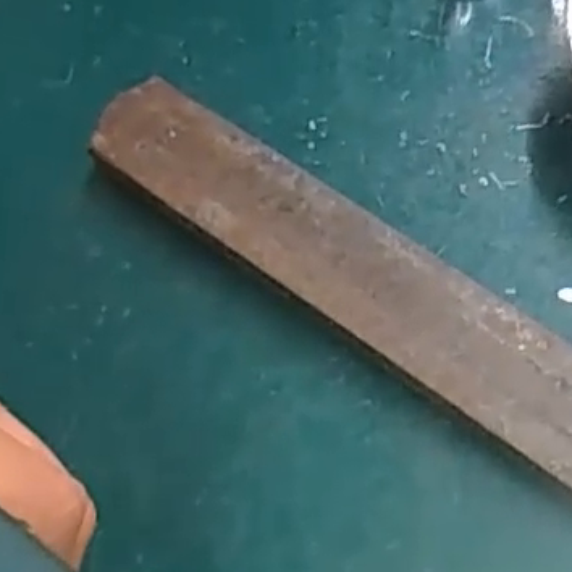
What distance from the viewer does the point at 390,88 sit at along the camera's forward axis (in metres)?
0.319

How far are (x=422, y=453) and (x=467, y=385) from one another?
2.6 cm

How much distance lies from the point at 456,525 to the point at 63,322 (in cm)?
13.7

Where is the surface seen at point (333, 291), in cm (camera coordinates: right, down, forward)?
(1.5, 0.1, 27.5)

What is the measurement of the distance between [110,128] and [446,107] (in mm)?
113

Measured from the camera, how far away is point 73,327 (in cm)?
30.4

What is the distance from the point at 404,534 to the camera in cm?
25.9

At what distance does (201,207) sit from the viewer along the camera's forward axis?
295 millimetres

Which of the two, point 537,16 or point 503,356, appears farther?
point 537,16

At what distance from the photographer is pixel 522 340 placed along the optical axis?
258 mm

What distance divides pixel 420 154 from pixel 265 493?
0.119 metres

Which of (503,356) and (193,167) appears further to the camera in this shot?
(193,167)

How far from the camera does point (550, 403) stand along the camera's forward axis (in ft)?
0.818

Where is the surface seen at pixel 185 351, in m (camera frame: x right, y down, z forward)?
(-0.030, 0.020, 0.296)

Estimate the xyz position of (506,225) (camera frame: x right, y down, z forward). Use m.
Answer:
(0.071, -0.019, 0.289)

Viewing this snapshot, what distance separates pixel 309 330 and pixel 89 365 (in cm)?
6.9

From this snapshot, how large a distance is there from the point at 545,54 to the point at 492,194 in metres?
0.058

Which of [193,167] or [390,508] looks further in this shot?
[193,167]

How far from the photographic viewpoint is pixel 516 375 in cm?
25.4

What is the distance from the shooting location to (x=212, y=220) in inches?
11.52

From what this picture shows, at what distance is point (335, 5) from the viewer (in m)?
0.340
